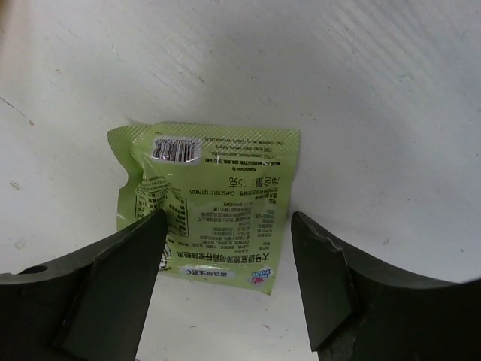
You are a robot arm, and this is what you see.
Measured at the fingertips, my distance to the pale green packet at pixel <210, 199> is 0.7 inches.
